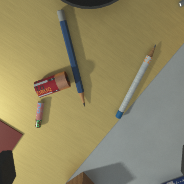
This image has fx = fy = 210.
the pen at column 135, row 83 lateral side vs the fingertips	right
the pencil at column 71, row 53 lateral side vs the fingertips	left
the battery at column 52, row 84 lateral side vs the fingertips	left
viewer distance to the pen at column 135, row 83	0.323 m
